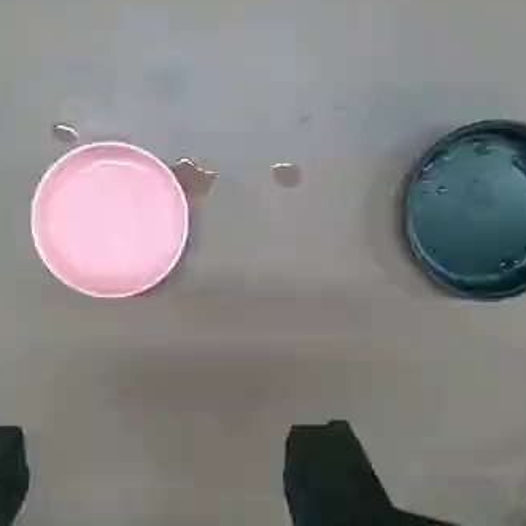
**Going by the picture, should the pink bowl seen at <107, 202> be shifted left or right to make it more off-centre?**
Left.

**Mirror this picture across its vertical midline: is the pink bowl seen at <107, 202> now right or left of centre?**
Right.

